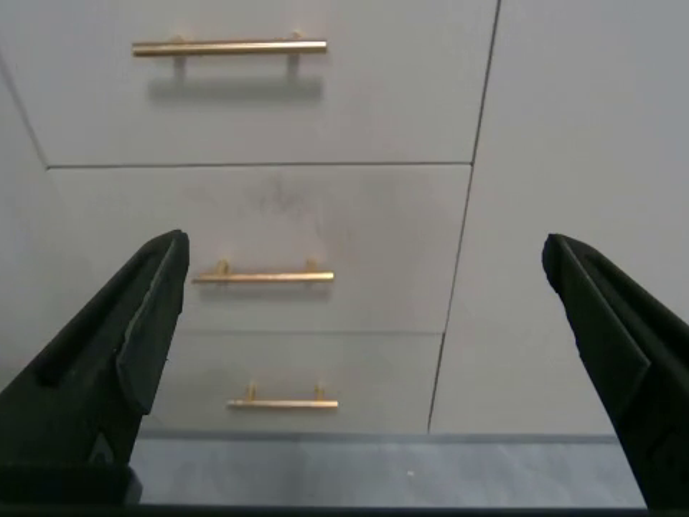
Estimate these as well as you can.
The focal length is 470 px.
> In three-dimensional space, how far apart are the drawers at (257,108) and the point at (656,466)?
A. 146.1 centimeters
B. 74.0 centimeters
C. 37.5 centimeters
C.
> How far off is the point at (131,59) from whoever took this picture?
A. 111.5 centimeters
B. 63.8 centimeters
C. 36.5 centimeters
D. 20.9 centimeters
C.
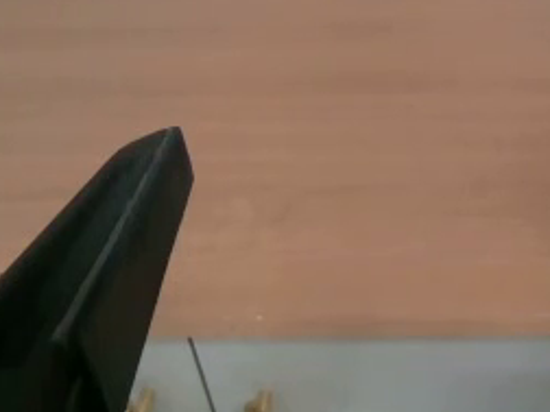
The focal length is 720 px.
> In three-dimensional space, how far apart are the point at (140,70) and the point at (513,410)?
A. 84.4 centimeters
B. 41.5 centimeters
B.
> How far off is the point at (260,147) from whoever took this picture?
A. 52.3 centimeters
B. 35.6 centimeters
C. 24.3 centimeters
A.
